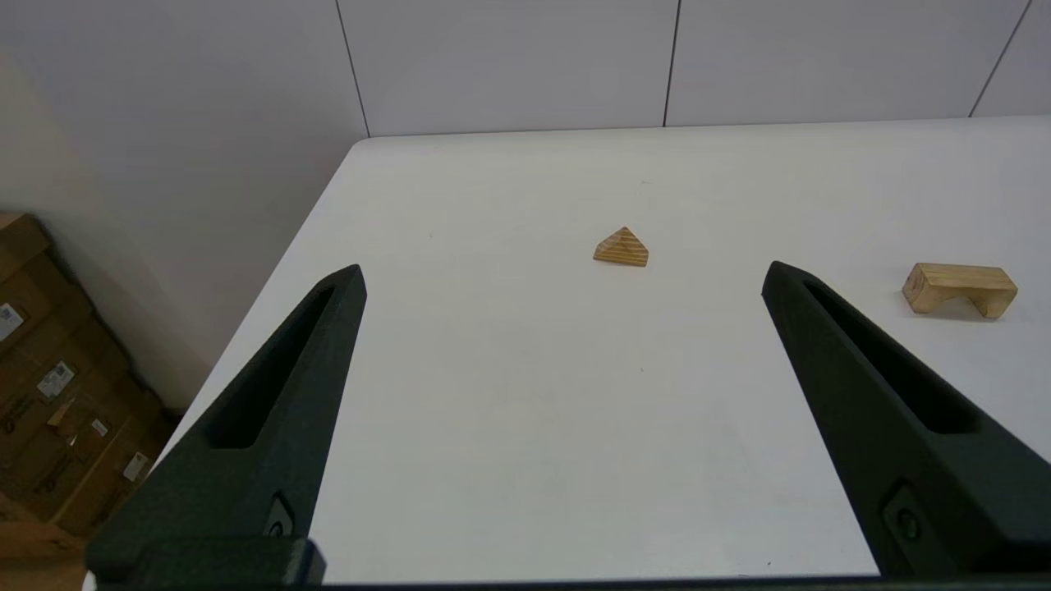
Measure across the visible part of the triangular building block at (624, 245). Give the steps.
Real span: about 4.3 cm
Edges: (600, 242), (647, 249)
Span in the image = sqrt((647 - 600)^2 + (249 - 242)^2) = 48 px
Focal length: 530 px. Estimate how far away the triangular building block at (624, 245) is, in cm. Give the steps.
Distance from the camera = focal length * real span / span in the image = 530 * 4.3 / 48 = 47.5 cm
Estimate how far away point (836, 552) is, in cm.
28.0
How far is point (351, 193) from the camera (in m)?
0.600
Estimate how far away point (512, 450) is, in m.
0.335
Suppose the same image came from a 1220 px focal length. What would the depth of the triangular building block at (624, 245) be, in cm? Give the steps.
Distance from the camera = focal length * real span / span in the image = 1220 * 4.3 / 48 = 109.3 cm
